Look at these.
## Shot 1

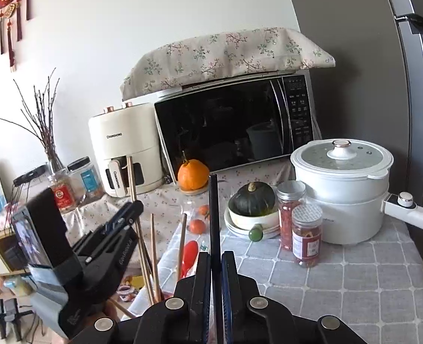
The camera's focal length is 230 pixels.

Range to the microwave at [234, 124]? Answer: From where the picture was taken, the microwave at [234, 124] is about 0.642 m away.
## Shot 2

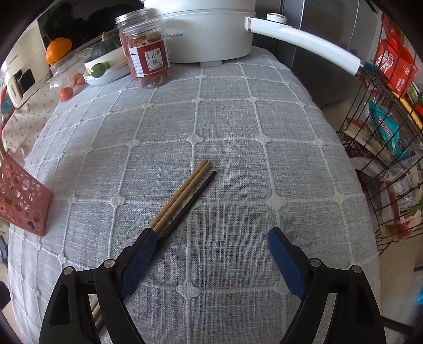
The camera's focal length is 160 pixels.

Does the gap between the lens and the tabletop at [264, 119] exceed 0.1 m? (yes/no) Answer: Yes.
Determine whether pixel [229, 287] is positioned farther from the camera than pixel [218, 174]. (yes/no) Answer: No.
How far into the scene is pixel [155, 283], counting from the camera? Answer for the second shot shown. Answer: Pixel [155, 283] appears at a camera distance of 0.104 m.
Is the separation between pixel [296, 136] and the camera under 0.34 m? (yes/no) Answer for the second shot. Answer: Yes.
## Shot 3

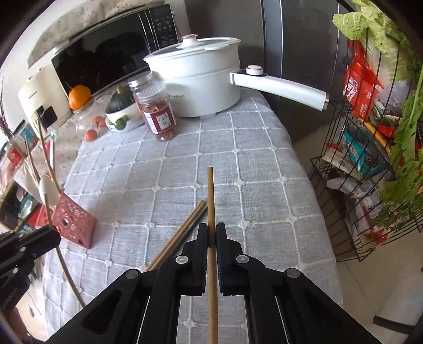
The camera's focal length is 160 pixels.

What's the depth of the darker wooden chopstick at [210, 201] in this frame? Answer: The camera sees the darker wooden chopstick at [210, 201] at a depth of 0.144 m.
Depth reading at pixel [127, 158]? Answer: Pixel [127, 158] sits 0.332 m from the camera.
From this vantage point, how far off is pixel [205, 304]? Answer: The distance from the camera to pixel [205, 304] is 0.164 m.
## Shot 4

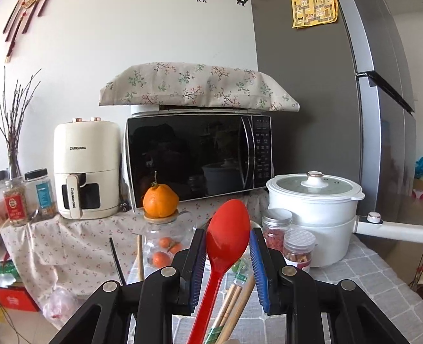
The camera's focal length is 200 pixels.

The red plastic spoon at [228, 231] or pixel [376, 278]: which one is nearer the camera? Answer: Measured from the camera, the closer of the red plastic spoon at [228, 231] and pixel [376, 278] is the red plastic spoon at [228, 231].
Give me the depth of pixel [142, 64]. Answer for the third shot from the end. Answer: The camera depth at pixel [142, 64] is 0.174 m.
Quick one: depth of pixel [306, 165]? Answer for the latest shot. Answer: The image puts pixel [306, 165] at a depth of 0.705 m.
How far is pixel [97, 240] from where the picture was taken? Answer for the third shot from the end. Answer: Pixel [97, 240] appears at a camera distance of 0.117 m.
